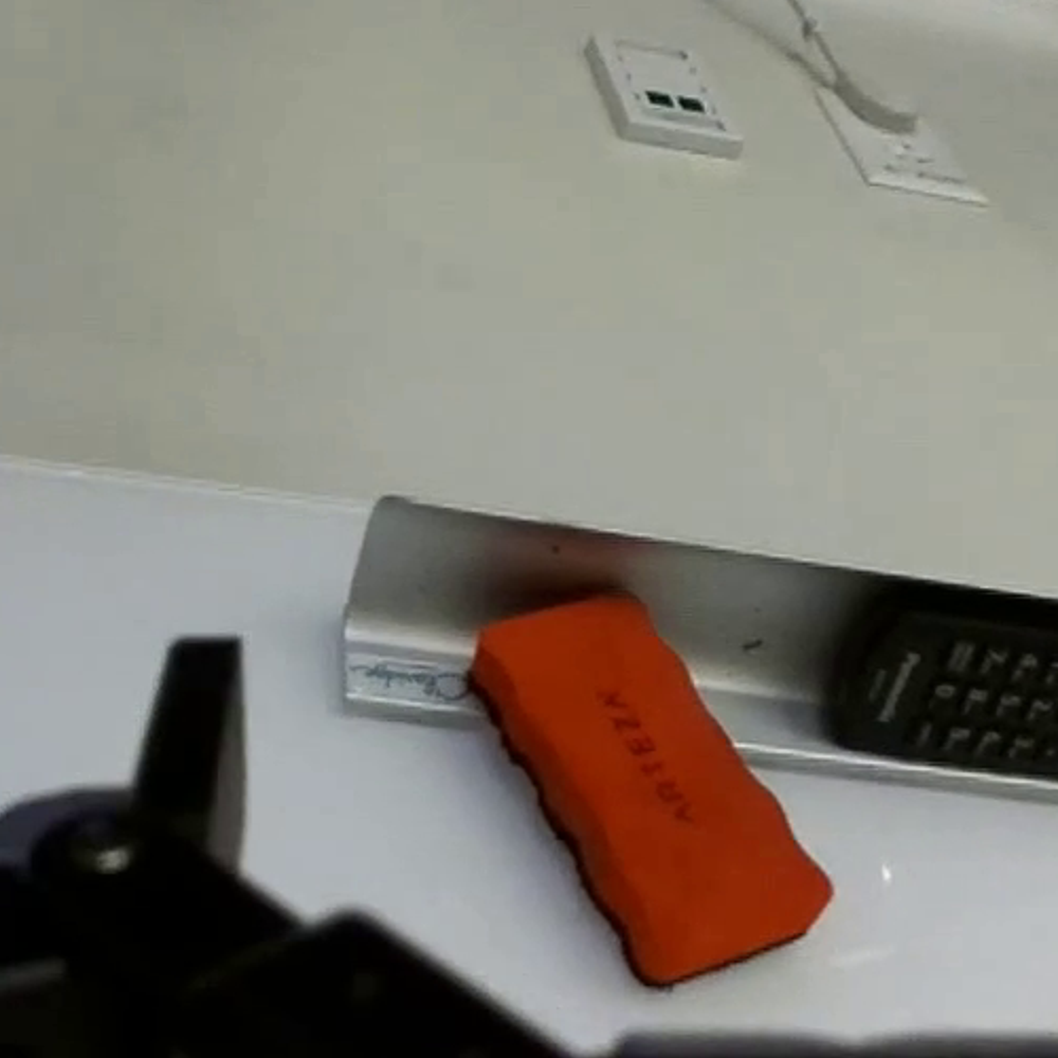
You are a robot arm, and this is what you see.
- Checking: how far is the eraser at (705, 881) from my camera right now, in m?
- Approximately 0.403 metres.
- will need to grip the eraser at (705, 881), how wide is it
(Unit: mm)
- Approximately 55 millimetres.
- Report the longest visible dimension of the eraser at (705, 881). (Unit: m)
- Approximately 0.110 metres.
